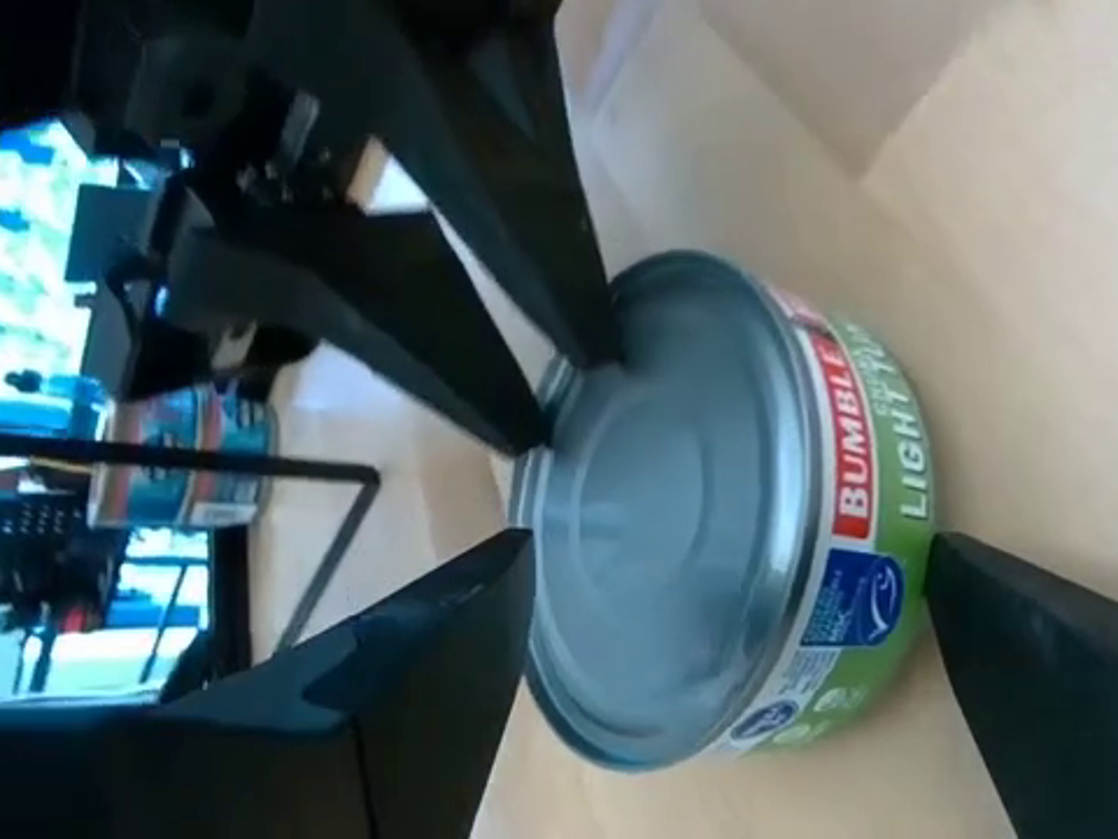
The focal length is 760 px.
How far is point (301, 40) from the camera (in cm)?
12.2
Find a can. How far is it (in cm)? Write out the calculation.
Pixel: (723, 497)
Edge pixels: (693, 252), (750, 750)
Apparent size = √((750 - 693)² + (750 - 252)²) = 501 px
True size ≈ 7.2 cm
Distance = focal length × true size / apparent size = 760 × 7.2 / 501 = 10.9 cm
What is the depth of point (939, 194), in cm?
10.9
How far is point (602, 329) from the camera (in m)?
0.13
